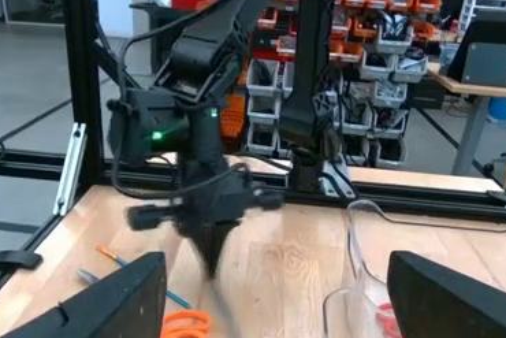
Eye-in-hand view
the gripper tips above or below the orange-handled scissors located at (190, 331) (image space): above
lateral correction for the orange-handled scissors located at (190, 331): left
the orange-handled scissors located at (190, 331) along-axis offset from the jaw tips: 0.281 m
